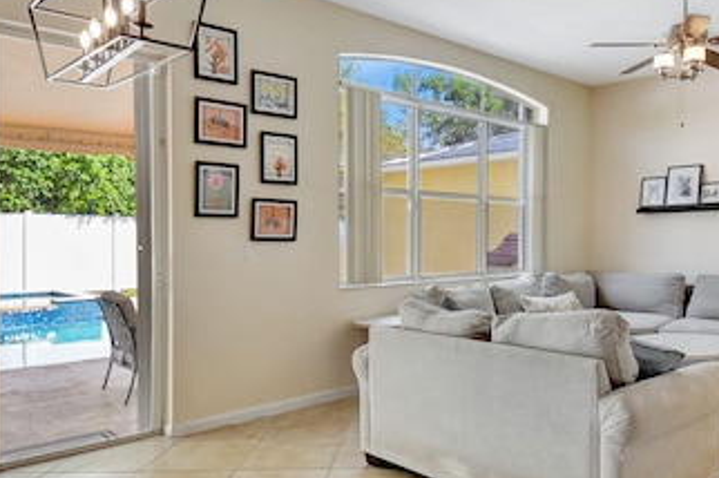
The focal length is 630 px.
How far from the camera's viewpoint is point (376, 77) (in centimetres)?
530

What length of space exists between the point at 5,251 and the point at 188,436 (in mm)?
1487

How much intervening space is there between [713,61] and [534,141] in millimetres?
2755

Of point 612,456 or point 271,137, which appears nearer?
point 612,456

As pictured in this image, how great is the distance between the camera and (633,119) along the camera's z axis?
6651mm

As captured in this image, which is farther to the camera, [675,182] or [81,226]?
[675,182]

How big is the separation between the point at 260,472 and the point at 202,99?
2.30m

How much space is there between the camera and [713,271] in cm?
590

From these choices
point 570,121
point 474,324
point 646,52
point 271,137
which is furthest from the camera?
point 570,121

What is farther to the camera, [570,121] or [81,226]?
[570,121]

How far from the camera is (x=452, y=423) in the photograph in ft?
9.47

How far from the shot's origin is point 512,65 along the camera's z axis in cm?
620

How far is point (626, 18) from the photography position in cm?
477

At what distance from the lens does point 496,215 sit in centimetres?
644

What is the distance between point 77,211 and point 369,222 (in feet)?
6.98

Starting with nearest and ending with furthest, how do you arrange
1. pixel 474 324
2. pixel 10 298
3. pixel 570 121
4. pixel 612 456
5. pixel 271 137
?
pixel 612 456 < pixel 474 324 < pixel 10 298 < pixel 271 137 < pixel 570 121

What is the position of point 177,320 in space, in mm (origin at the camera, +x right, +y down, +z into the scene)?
(-1096, 507, 4080)

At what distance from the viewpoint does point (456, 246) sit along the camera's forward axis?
6092mm

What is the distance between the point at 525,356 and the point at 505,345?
0.15 metres

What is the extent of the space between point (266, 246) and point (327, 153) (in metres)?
0.87

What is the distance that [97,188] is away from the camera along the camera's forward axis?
13.7ft

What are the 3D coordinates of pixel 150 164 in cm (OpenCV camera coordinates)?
(-125, -46, 409)

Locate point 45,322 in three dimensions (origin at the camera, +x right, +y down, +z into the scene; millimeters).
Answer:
(-2018, 552, 4436)
